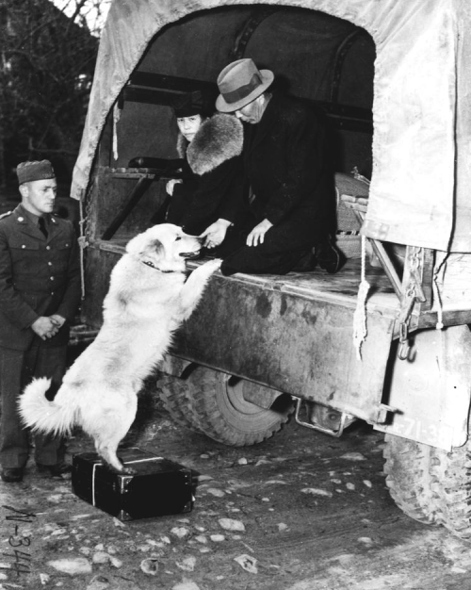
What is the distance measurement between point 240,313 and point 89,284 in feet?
5.17

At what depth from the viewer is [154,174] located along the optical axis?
5.94m

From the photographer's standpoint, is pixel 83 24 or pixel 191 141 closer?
pixel 191 141

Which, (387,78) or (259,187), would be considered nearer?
(387,78)

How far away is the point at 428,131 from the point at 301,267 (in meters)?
1.59

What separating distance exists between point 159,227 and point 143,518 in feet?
5.48

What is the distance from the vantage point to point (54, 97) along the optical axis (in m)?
11.1

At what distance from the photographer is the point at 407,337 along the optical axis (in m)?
3.98

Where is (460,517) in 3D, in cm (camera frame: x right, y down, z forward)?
(121, 120, 447)

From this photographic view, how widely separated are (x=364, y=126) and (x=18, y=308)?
4.32 meters

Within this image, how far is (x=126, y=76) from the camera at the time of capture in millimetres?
5438

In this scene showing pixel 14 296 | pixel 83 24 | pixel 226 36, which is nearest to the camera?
pixel 14 296

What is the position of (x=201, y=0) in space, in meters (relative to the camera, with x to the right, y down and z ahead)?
(-0.20, -1.70, 4.79)

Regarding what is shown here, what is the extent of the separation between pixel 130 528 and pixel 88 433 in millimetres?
593

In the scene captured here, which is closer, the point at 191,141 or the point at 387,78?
the point at 387,78

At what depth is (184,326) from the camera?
5043 millimetres

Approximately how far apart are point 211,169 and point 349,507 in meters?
2.30

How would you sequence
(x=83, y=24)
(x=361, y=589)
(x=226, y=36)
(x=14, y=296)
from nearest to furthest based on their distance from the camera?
(x=361, y=589), (x=14, y=296), (x=226, y=36), (x=83, y=24)

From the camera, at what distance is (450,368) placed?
4.25 m

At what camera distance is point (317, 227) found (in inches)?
197

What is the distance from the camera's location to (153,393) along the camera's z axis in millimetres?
7066

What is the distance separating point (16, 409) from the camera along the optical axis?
16.7 feet

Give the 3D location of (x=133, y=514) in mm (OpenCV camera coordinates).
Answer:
(-562, 1204, 4562)
